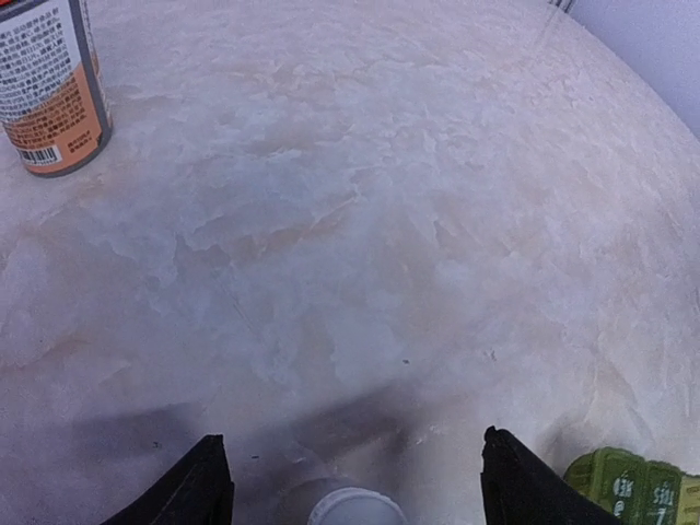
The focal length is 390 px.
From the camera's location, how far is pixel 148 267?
13.2 cm

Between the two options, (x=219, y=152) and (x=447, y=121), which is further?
(x=447, y=121)

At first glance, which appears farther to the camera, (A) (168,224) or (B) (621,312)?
(B) (621,312)

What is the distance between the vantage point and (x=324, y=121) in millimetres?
191

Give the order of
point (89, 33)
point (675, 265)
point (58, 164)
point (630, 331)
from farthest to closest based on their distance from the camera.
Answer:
point (675, 265) → point (630, 331) → point (58, 164) → point (89, 33)

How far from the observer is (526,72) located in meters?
0.289

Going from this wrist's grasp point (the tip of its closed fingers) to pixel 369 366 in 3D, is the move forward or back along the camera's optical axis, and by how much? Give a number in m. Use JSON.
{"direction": "forward", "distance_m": 0.037}

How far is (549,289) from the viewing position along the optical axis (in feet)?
0.548

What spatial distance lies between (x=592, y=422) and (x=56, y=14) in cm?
26.5

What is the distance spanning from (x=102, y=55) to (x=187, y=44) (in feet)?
0.198

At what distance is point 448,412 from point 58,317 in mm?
147

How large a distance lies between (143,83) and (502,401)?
0.791 ft

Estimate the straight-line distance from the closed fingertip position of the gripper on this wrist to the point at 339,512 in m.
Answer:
0.029

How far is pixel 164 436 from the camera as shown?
0.343ft

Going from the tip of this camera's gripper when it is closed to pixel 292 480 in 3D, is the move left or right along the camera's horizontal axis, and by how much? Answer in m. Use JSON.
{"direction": "left", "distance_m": 0.020}

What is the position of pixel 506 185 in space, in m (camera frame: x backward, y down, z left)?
(-0.198, -0.043, -0.085)

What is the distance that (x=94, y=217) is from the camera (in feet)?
0.450

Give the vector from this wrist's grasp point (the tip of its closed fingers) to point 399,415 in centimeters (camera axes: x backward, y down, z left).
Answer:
(-3.0, 0.1, -1.5)

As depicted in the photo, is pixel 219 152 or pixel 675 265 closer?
pixel 219 152

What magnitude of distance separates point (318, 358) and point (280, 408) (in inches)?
0.87

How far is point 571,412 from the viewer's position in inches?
5.37

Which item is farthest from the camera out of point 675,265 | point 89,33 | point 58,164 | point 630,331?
point 675,265

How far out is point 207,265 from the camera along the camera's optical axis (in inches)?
5.43

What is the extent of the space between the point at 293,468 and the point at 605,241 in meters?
0.206

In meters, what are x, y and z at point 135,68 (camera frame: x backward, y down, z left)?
(-0.191, -0.119, 0.132)

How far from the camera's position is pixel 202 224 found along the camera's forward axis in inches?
5.75

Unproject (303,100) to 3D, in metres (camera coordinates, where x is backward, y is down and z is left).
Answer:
(-0.198, -0.089, 0.026)
